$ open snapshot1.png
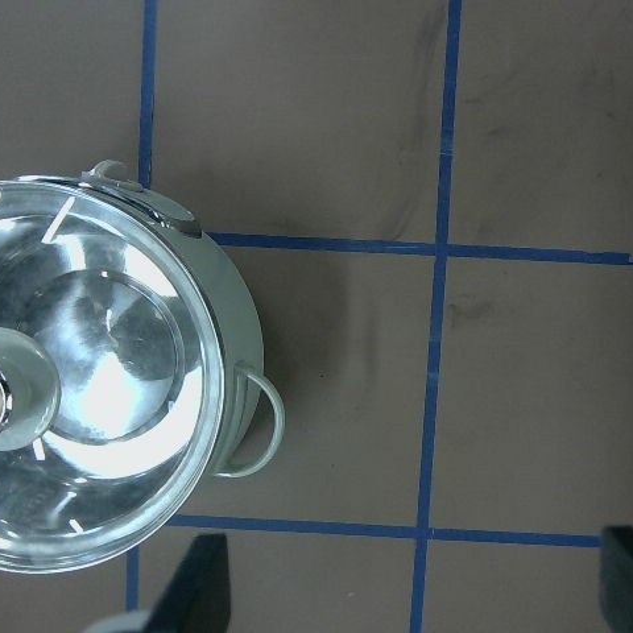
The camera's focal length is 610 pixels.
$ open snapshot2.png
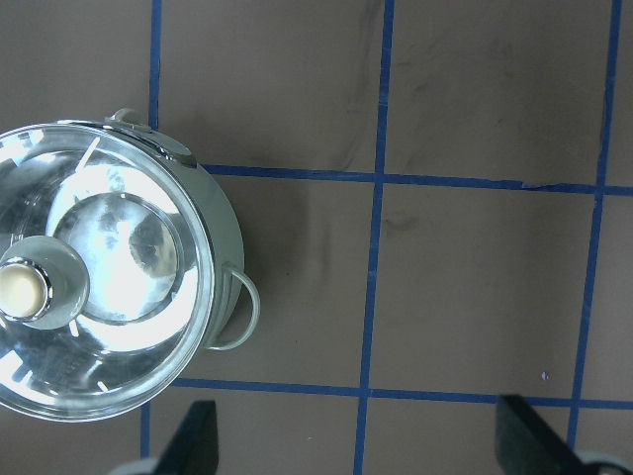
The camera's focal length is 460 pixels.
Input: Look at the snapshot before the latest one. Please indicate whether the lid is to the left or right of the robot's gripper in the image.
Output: left
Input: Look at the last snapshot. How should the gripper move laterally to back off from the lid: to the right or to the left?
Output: right
